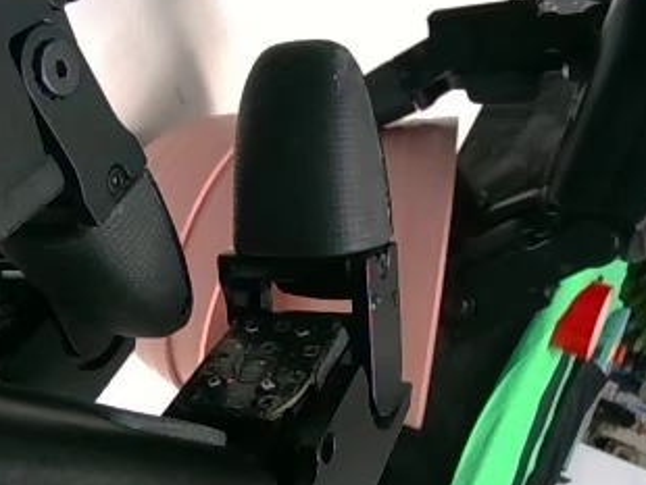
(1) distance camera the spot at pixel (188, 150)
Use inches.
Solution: 12.8 inches
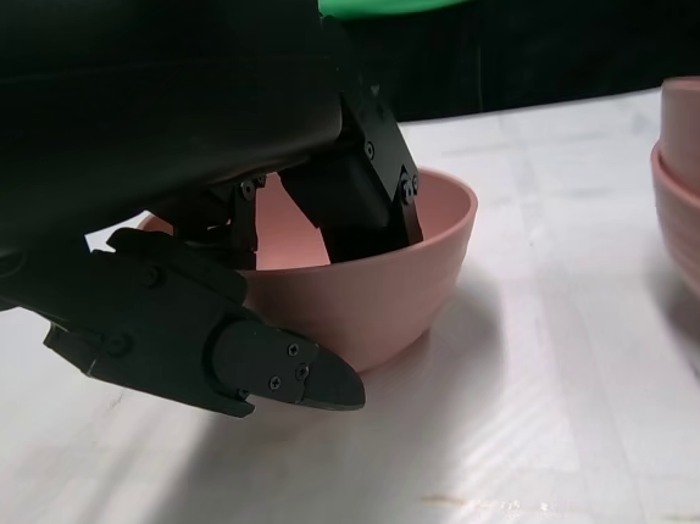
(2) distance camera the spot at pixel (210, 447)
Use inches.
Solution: 6.4 inches
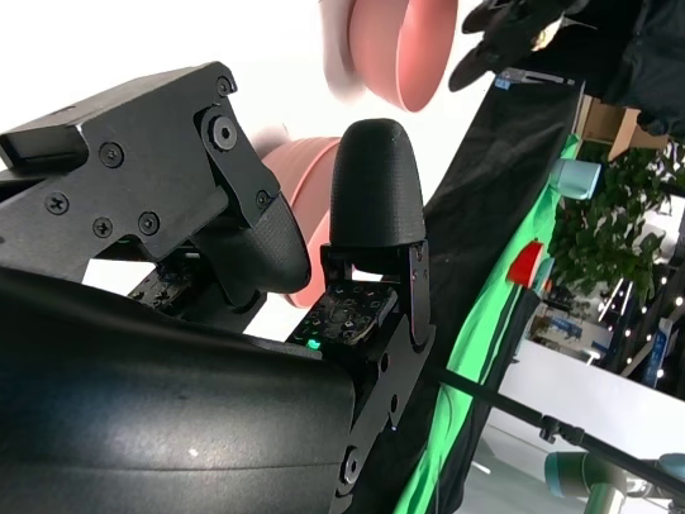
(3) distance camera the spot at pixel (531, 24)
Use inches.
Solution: 11.8 inches
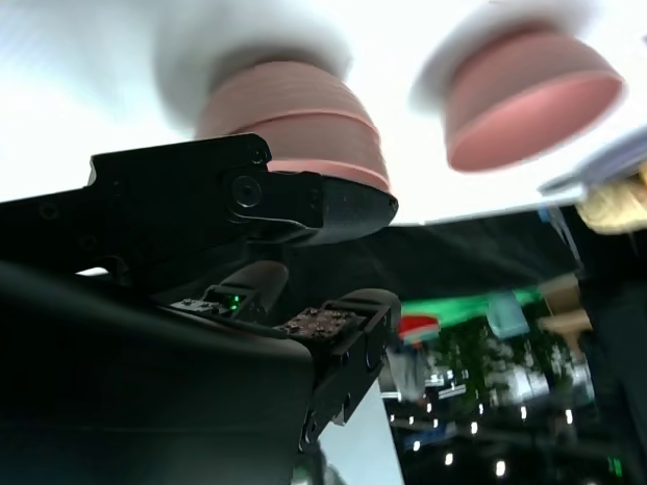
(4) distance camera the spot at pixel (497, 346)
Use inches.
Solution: 117.0 inches
